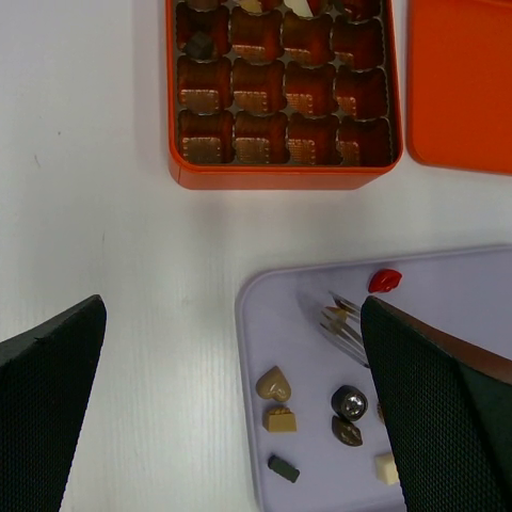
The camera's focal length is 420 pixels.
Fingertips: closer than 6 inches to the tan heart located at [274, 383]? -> No
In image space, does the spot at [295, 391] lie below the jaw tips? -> Yes.
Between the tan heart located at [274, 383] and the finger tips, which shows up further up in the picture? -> In the picture, the finger tips appear further up.
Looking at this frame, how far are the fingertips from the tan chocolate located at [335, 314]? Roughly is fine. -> Distance is 24 centimetres.
